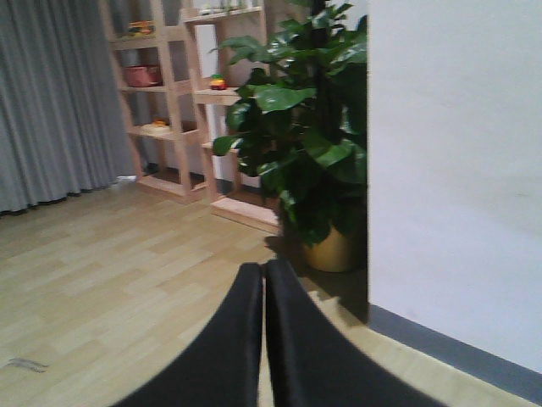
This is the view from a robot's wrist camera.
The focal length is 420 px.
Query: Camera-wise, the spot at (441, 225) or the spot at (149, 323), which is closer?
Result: the spot at (441, 225)
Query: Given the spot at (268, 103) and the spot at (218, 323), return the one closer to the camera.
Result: the spot at (218, 323)
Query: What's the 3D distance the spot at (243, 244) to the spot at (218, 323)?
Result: 2.25 m
